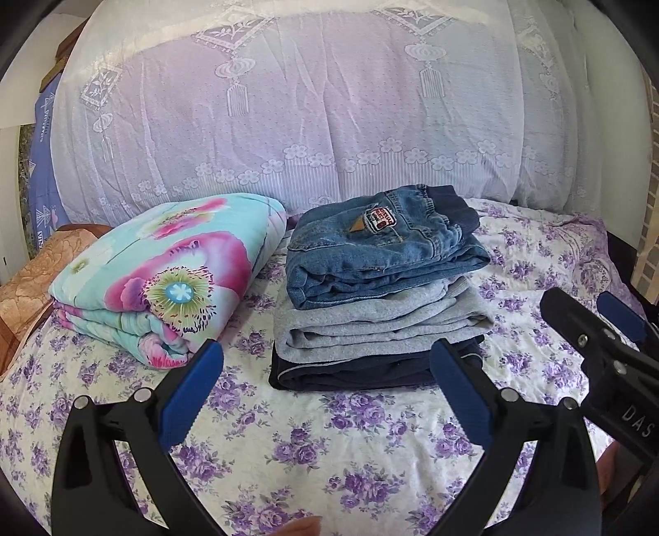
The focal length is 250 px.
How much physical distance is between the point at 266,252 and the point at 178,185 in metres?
0.360

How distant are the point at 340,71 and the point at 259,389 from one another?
2.070 feet

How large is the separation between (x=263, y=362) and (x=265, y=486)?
168 millimetres

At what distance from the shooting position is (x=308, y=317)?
241 mm

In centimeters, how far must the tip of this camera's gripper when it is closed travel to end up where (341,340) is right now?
12.5

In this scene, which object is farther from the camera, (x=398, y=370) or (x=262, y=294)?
(x=262, y=294)

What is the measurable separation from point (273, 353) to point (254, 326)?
77mm

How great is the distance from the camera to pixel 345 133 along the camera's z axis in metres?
0.515

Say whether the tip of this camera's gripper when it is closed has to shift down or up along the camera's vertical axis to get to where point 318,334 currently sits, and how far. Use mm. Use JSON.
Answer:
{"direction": "down", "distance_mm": 29}

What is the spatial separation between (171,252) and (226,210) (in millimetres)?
170

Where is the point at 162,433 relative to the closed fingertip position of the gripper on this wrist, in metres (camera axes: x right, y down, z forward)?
(-0.050, 0.015, -0.077)

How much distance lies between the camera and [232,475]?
0.169 m

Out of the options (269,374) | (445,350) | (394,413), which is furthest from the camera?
(269,374)

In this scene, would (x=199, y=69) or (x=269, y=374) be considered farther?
(x=199, y=69)

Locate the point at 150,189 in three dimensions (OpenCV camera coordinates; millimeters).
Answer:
(-506, -238, 578)

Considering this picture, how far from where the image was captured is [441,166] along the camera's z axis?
0.501 meters

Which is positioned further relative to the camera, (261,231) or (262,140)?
(262,140)

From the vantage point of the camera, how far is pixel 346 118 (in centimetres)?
49.8

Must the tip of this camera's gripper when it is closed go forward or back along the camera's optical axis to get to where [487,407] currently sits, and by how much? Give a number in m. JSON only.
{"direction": "back", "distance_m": 0.070}

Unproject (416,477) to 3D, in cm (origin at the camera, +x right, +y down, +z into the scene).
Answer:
(8.7, 19.7, 17.2)

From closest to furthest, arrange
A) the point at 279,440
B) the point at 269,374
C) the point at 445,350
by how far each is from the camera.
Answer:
1. the point at 445,350
2. the point at 279,440
3. the point at 269,374

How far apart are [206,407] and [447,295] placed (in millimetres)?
295

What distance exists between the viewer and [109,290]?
10.35 inches

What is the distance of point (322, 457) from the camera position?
20.0 cm

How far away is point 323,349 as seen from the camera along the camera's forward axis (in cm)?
25.1

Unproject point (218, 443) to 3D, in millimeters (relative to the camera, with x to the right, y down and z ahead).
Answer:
(-109, 173, 197)

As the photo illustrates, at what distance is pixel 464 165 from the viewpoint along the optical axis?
19.12 inches
